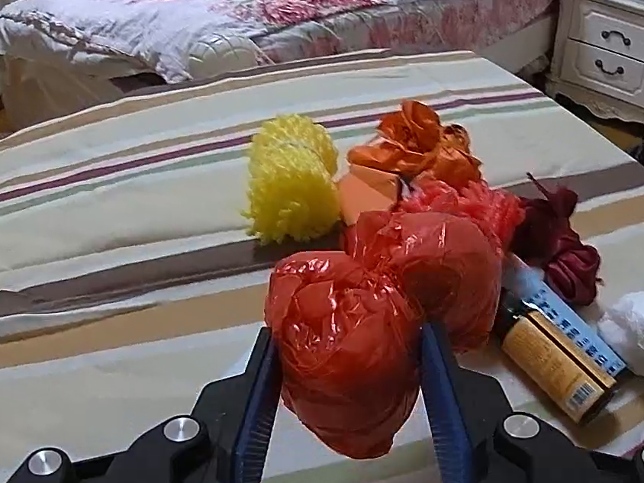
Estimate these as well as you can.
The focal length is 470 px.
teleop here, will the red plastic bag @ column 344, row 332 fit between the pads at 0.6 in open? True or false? false
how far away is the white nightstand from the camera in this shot 61 in
